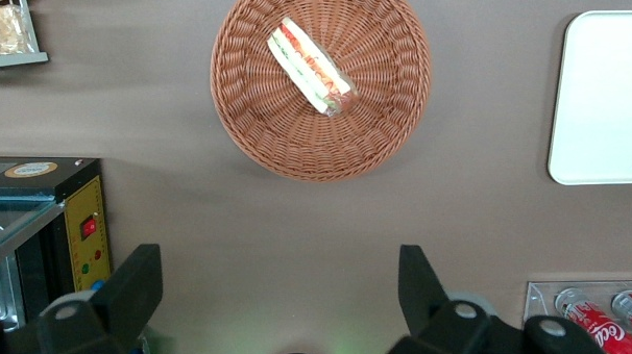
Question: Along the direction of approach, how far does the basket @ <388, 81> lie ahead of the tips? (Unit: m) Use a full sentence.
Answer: Along the gripper's pointing direction, the basket @ <388, 81> lies ahead of the fingertips by 0.431 m.

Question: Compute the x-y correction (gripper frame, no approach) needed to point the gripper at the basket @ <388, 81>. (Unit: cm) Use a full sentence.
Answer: To center the basket @ <388, 81> on the tool axis, the gripper moves 12.2 cm to the right and 4.0 cm up.

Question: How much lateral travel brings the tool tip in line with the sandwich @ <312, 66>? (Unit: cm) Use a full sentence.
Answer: With respect to the gripper tips, the lateral displacement of the sandwich @ <312, 66> is 1.3 cm to the right.

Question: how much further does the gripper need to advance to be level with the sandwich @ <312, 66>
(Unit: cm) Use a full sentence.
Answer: Moving straight along its axis, the tool tip reaches the level of the sandwich @ <312, 66> after 34.9 cm.

